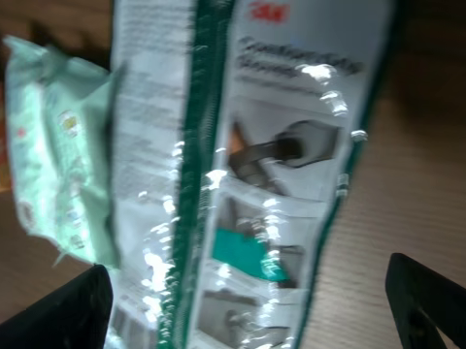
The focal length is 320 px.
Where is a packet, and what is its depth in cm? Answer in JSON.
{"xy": [59, 86], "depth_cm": 15.7}
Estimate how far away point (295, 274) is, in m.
0.153
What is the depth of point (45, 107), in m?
0.160
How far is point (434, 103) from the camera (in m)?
0.128
